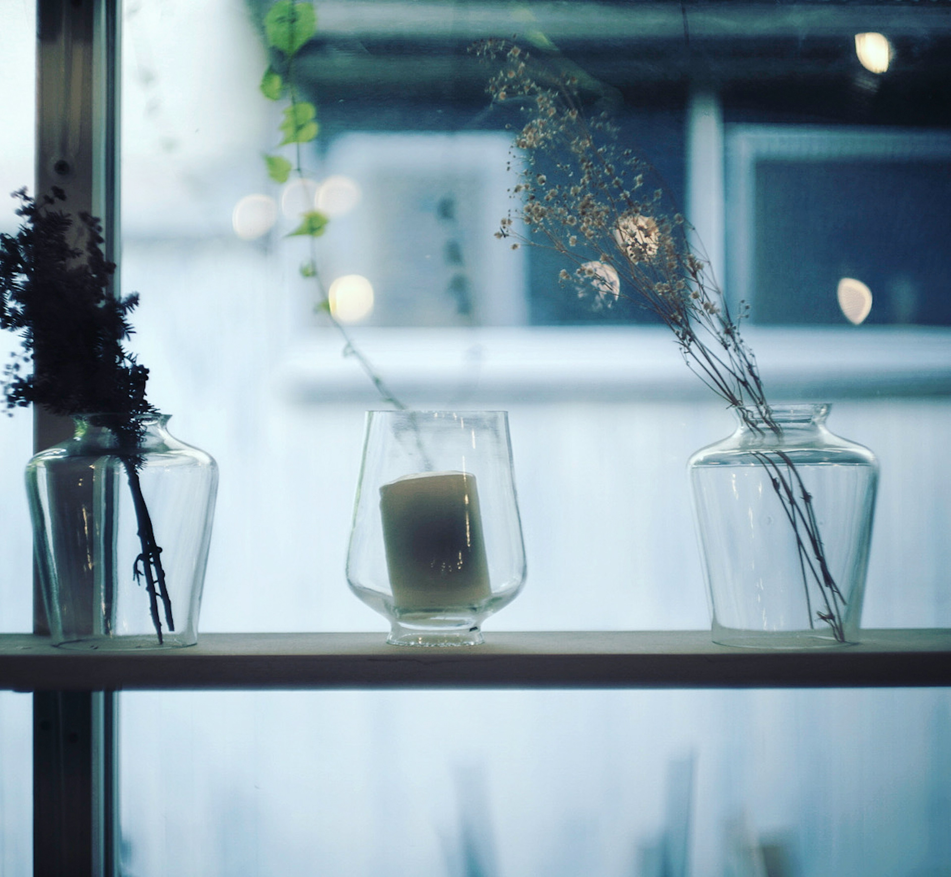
(1) Find the depth of the point at (156, 208).
[A] 0.921 m
[B] 0.524 m
Solution: A
(2) The glass vase at (785, 530) — depth?
[A] 3.681 m
[B] 0.782 m
[C] 2.197 m
[D] 1.311 m
Solution: B
(3) Give me the range from the camera to the dried flower stem at (641, 264).
[A] 2.545 m
[B] 0.859 m
[C] 1.479 m
Solution: B
(4) How far off is the clear glass vase with dried flowers at (684, 293) from whoever took this picture?
[A] 0.445 m
[B] 0.850 m
Solution: B
(5) which one closer to camera, the white candle at (434, 541) or the point at (920, 406)?
[A] the white candle at (434, 541)
[B] the point at (920, 406)
Solution: A
(6) Between the point at (802, 220) and the glass tumbler at (436, 523), which is nearer the lens?
[A] the glass tumbler at (436, 523)
[B] the point at (802, 220)
Solution: A
